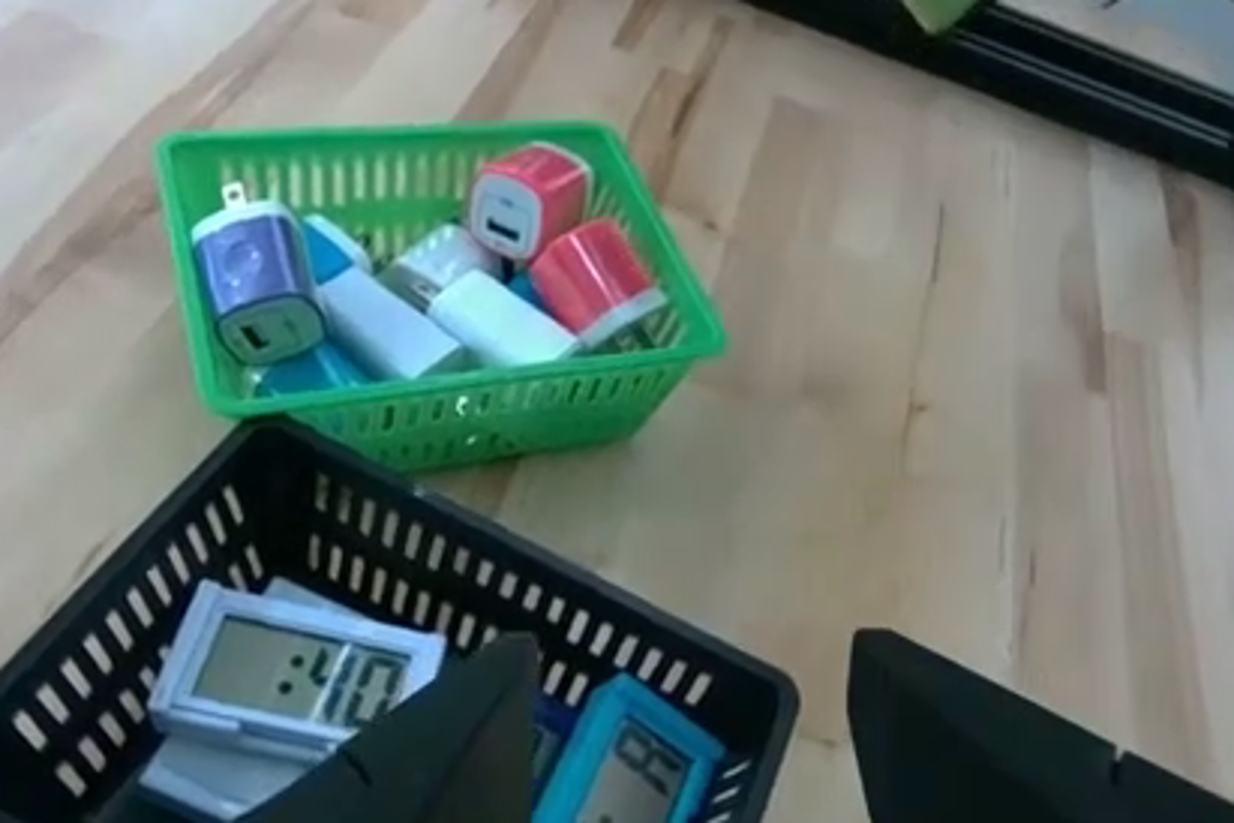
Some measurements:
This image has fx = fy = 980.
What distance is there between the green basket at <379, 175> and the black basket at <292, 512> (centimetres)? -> Around 13.1 cm
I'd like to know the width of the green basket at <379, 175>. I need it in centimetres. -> Around 15.2 cm
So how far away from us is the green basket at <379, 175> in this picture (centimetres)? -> Around 32.8 cm
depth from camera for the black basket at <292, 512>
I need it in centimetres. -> Around 26.2 cm
